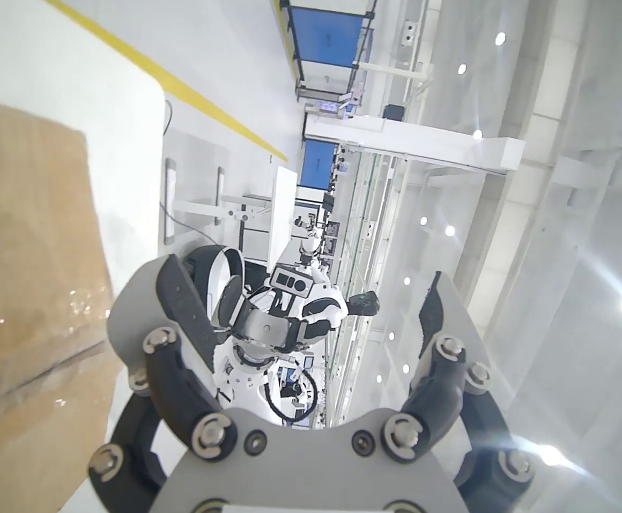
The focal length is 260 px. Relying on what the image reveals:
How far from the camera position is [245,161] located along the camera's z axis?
2860mm

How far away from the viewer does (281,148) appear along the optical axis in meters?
4.606

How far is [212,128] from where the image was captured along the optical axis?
1955 millimetres

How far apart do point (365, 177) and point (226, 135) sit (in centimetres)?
667.4

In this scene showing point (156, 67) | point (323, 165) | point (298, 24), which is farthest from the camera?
point (323, 165)

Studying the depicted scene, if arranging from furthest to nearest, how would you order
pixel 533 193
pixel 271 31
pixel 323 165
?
pixel 323 165 → pixel 533 193 → pixel 271 31

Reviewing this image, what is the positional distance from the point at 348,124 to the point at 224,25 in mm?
5110

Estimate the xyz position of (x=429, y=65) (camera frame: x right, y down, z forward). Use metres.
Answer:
(3.120, -5.069, 6.641)

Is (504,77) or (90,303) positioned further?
(504,77)

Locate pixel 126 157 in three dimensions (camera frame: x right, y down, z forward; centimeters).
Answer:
(-28.1, -15.1, 38.0)

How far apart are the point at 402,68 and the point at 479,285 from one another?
596.5cm

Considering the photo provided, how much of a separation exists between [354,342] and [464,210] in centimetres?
479.4

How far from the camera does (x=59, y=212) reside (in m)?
0.131

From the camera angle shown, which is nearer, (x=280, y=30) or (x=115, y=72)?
(x=115, y=72)

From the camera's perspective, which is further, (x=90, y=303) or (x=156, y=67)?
(x=156, y=67)

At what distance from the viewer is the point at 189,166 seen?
1.698m

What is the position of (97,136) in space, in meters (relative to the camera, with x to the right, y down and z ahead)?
(-0.279, -0.157, 0.322)

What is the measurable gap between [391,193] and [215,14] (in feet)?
23.066

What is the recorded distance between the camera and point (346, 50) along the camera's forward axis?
3.856m

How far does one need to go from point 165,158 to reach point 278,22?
3.020 m

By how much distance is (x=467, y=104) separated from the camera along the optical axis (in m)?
6.382

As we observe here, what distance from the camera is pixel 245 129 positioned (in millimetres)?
2712

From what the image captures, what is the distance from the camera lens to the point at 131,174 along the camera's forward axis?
398mm
